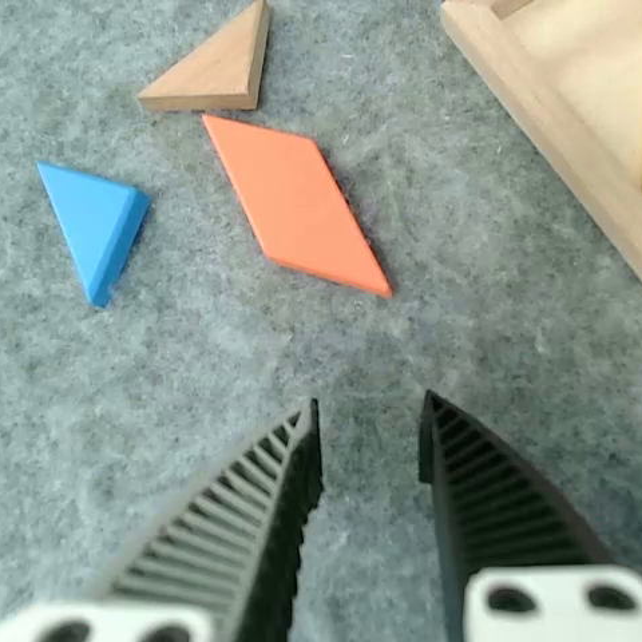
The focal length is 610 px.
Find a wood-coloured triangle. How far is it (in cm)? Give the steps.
Location: (214, 75)
Edges: (198, 46), (250, 110)
Span in the image = √((250 - 198)² + (110 - 46)²) = 82 px
True span ≈ 2.6 cm
Distance from the camera = focal length × true span / span in the image = 610 × 2.6 / 82 = 19.3 cm
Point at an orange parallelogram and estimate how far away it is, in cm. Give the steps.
Location: (293, 201)
Edges: (253, 229), (337, 184)
Span in the image = √((337 - 253)² + (229 - 184)²) = 95 px
True span ≈ 2.7 cm
Distance from the camera = focal length × true span / span in the image = 610 × 2.7 / 95 = 17.3 cm
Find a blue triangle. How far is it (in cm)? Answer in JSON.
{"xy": [91, 222], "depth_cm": 17.7}
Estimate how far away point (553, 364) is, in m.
0.159
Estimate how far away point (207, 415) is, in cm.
16.7
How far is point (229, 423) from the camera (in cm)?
16.5
